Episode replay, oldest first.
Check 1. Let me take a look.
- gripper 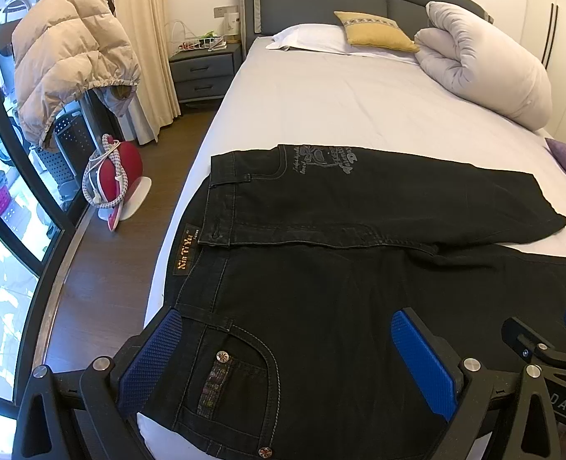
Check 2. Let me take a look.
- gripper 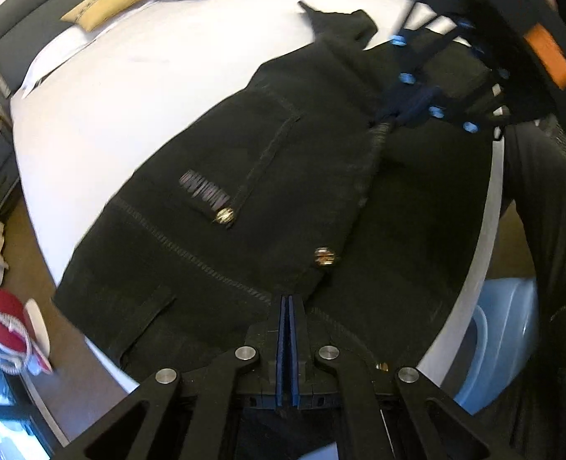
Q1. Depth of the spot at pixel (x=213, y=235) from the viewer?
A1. The depth is 15.6cm.

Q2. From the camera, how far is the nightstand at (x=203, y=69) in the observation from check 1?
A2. The camera is 139.0cm from the nightstand at (x=203, y=69) in the observation from check 1.

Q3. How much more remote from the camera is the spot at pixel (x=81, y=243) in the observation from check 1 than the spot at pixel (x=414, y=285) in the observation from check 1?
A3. The spot at pixel (x=81, y=243) in the observation from check 1 sits 83.2cm further back.

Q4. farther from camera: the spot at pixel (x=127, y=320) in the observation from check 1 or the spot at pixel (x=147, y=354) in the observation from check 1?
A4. I'd go with the spot at pixel (x=127, y=320) in the observation from check 1.

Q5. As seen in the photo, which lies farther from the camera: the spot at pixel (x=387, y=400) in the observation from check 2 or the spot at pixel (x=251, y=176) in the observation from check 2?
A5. The spot at pixel (x=251, y=176) in the observation from check 2 is deeper.

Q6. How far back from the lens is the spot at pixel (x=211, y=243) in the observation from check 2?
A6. Roughly 15.5cm.

